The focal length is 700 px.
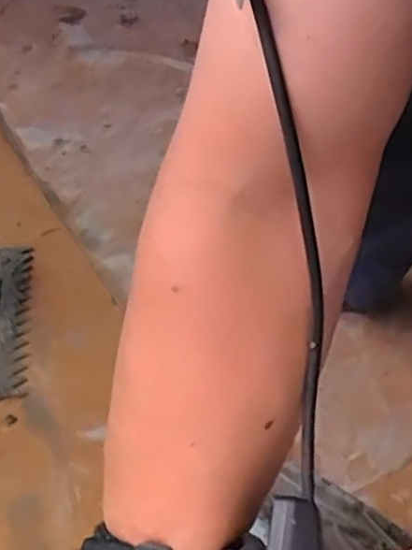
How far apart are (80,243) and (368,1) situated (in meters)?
0.869

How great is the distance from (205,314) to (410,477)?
1.926ft

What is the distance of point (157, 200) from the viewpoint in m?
0.270

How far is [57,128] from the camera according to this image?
51.48 inches

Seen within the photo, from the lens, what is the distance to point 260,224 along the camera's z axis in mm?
262

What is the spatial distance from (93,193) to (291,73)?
37.48 inches

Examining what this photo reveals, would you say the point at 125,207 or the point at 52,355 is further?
the point at 125,207

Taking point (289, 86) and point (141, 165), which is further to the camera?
point (141, 165)

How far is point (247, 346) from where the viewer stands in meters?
0.263

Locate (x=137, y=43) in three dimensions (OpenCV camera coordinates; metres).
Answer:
(-0.165, -0.559, 1.668)

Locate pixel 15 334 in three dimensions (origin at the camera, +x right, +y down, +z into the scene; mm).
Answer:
(-241, 75, 897)

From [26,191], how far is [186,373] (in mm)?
1014

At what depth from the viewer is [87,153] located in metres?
1.271

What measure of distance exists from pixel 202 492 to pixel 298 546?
0.131 ft

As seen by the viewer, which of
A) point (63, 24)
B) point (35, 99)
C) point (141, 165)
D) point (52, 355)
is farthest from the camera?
point (63, 24)

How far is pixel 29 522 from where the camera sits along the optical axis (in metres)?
0.706

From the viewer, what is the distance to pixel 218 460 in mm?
263

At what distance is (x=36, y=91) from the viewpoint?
143.3 cm

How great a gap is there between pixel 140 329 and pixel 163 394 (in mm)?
26

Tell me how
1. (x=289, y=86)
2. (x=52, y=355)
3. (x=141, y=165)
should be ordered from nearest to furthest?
1. (x=289, y=86)
2. (x=52, y=355)
3. (x=141, y=165)

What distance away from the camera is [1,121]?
4.302ft

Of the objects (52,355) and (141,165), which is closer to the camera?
(52,355)

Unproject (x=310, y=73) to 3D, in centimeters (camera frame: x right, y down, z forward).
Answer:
(3.6, -7.0, 23.9)
